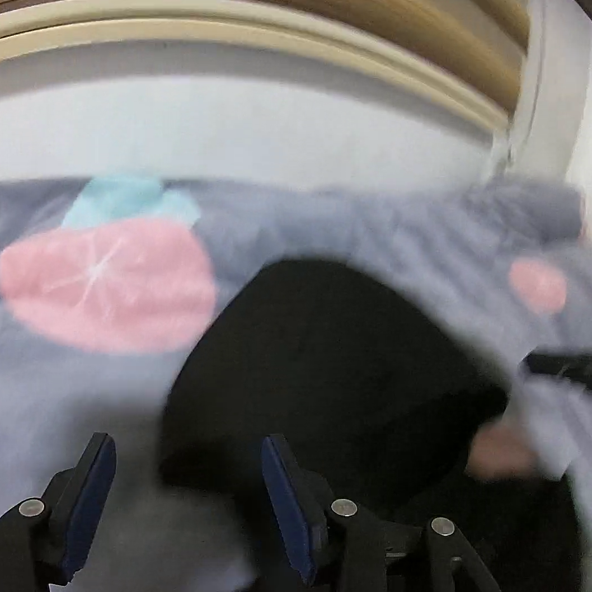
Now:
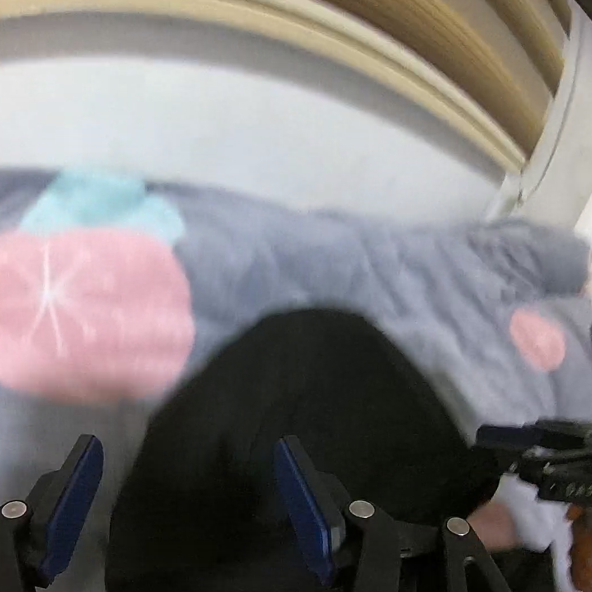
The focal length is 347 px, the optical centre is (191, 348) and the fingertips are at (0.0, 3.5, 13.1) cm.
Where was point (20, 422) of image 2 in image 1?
[79, 370]
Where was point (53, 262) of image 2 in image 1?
[97, 247]
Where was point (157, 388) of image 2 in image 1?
[190, 336]
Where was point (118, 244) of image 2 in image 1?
[146, 230]
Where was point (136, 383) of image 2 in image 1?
[173, 333]
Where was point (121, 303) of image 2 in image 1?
[154, 274]
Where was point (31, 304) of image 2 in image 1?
[80, 281]
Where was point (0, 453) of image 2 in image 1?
[62, 395]
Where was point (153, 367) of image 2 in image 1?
[185, 320]
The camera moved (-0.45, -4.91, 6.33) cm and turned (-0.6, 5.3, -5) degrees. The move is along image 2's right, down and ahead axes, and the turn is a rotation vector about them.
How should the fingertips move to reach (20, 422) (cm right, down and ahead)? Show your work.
In image 1: (79, 370)
Lens distortion: too large to triangulate
Estimated depth ≈ 22.8 cm
Right of the camera ≈ -12.5 cm
Down from the camera ≈ 5.4 cm
Offset = (right, down, depth) - fingertips = (-12.5, 5.4, 22.8) - (0.0, 3.5, 13.1) = (-12.5, 1.9, 9.7) cm
Is that point where the fingertips would close? no
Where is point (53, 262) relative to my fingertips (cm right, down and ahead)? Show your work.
In image 1: (97, 247)
Lens distortion: noticeable, but triangulation still works here
With the camera's turn undone = (97, 247) rotated by (0.6, -5.3, 5) degrees = (71, 231)
Shift in y = 231 - 262 = -31 px
Pixels from centre = 231 - 348 = -117 px
Depth = (focal length · move down - pixels from centre · move ahead) / shift = (347 · (-4.91) - (-117) · 6.33) / (-31) = (-1703.77 - (-740.61)) / (-31) = -963.16 / (-31) = 31.1 cm
Right of the camera ≈ -13.5 cm
Down from the camera ≈ -8.5 cm
Offset = (right, down, depth) - fingertips = (-13.5, -8.5, 31.1) - (0.0, 3.5, 13.1) = (-13.5, -12.0, 18.0) cm
Is that point where the fingertips would close? no
